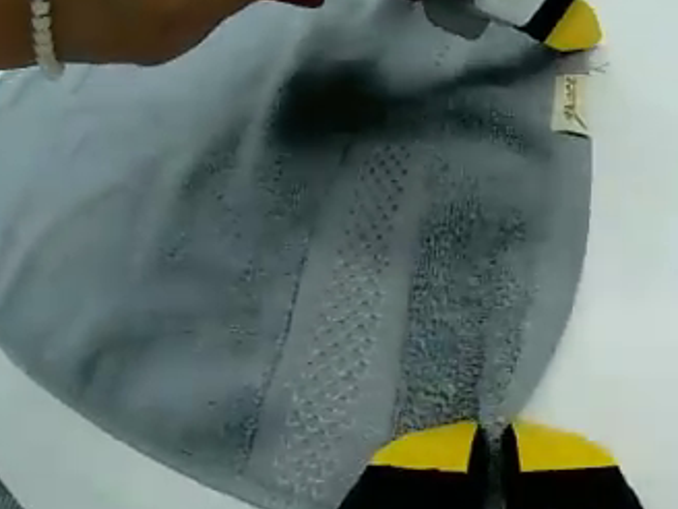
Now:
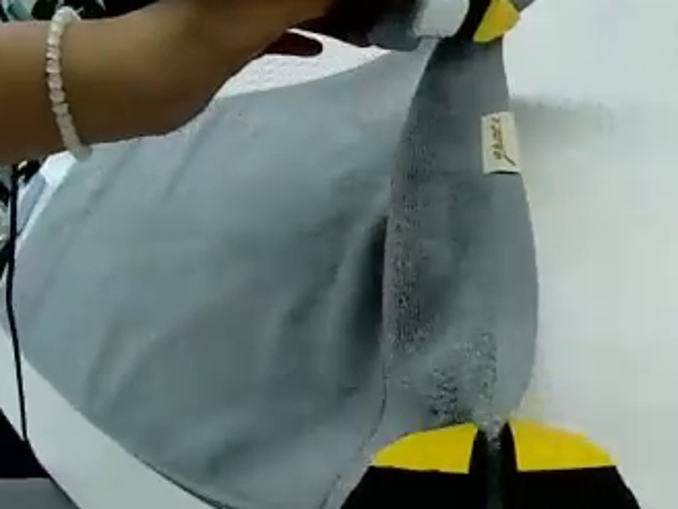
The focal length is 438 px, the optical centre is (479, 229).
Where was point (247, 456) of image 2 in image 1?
[126, 372]
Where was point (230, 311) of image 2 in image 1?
[129, 196]
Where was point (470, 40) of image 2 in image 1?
moved
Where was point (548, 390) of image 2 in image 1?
[504, 297]
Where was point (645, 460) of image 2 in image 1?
[631, 400]
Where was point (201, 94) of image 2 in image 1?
moved
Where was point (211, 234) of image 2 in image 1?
[125, 115]
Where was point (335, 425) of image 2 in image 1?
[227, 333]
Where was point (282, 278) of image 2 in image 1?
[189, 155]
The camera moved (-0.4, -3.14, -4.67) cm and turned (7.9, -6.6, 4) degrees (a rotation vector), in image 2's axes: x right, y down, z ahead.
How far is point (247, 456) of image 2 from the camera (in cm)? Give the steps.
Match in image 1: (126, 372)
Lens distortion: too large to triangulate
Depth: about 18.1 cm
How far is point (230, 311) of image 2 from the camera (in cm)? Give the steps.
Match in image 1: (129, 196)
Lens distortion: too large to triangulate
Depth: about 23.9 cm
